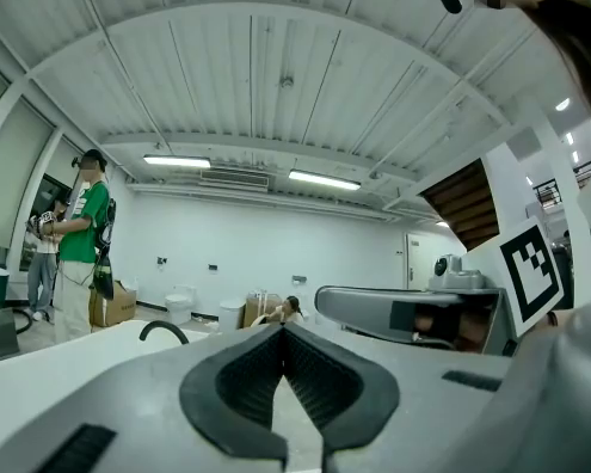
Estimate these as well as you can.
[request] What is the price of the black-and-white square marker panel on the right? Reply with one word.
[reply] Unknown
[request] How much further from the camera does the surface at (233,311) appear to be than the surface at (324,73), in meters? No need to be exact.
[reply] 1.2
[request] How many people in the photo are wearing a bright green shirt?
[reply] One person is wearing a bright green shirt.
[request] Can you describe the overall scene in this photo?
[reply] This is a wide-angle view of an indoor space with pale walls and a white ribbed ceiling with long lights. Dark gripper fingers are in the foreground, and a few people are visible farther back. Cardboard boxes and white toilet-like fixtures sit near the far wall.
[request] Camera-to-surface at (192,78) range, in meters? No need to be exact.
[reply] 1.4
